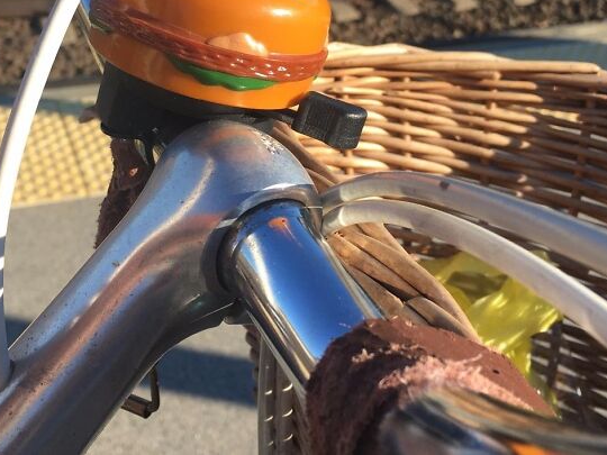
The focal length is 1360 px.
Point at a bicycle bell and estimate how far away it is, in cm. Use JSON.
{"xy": [211, 41], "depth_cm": 33.3}
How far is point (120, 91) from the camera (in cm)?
35.3
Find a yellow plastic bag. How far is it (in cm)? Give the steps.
Pixel: (497, 307)
Edge pixels: (447, 257), (547, 397)
Size in the image = sqrt((547 - 447)**2 + (397 - 257)**2) = 172 px
Physical size ~ 6.3 cm
Depth = focal length * physical size / size in the image = 1360 * 6.3 / 172 = 49.8 cm
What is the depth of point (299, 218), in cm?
32.5
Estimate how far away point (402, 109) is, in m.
0.550
